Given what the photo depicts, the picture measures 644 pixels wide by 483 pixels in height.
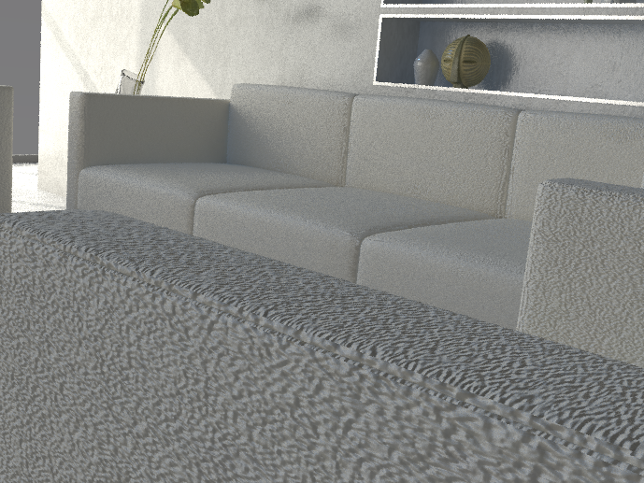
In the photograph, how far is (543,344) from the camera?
32 centimetres

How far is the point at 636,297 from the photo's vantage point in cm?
89

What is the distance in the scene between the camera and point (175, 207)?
2231 millimetres

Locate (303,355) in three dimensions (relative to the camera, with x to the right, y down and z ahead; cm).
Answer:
(-1, 4, 31)

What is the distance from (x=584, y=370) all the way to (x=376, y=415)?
7 cm

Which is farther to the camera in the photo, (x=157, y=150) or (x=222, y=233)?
(x=157, y=150)

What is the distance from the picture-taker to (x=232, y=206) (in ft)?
6.84

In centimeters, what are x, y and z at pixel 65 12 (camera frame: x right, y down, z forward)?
(-126, -113, 403)

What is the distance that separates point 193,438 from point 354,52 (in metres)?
2.61

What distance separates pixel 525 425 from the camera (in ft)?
0.83

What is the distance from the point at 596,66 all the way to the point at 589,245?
5.76 feet

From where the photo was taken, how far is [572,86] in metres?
2.57

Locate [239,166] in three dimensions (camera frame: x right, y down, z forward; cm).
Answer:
(-28, -25, 278)

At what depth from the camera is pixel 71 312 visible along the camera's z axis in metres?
0.41

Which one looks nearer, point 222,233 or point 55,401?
point 55,401

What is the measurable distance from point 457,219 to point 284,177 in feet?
2.18

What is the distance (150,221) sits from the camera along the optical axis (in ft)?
7.56

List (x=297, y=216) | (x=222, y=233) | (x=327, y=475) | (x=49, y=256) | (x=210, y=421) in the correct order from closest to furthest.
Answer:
(x=327, y=475) < (x=210, y=421) < (x=49, y=256) < (x=297, y=216) < (x=222, y=233)

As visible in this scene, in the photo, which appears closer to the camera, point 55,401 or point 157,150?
point 55,401

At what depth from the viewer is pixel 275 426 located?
32cm

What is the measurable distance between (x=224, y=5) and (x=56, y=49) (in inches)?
50.5

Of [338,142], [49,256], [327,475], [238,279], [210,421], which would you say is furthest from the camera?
[338,142]

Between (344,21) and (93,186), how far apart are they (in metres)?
1.04
